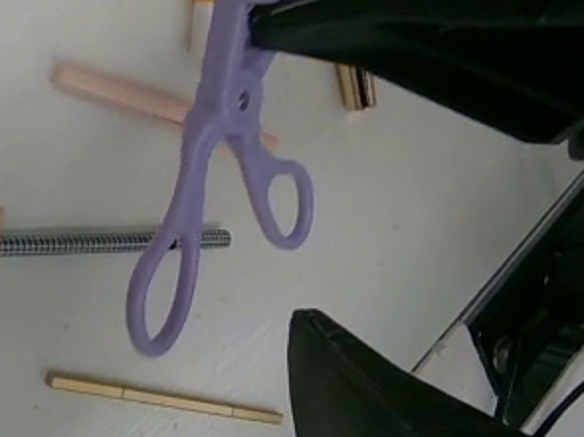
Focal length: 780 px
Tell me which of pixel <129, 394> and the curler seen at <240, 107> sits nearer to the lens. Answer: curler seen at <240, 107>
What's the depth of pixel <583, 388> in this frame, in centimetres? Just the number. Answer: 66.3
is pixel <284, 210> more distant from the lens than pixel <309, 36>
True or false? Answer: True
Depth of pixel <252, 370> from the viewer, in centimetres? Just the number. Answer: 43.3
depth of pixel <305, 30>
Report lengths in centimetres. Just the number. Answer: 18.2
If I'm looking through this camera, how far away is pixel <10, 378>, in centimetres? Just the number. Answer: 33.4
